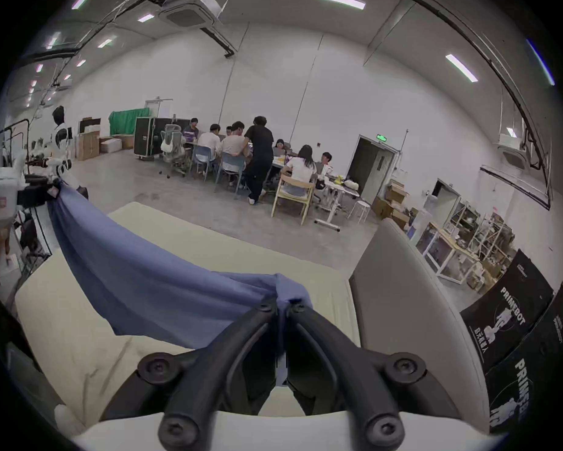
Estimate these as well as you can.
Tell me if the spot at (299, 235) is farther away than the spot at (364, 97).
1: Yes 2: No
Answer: 2
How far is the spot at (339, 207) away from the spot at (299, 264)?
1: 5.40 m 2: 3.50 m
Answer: 2
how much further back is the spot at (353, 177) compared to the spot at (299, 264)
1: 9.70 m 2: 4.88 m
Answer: 2
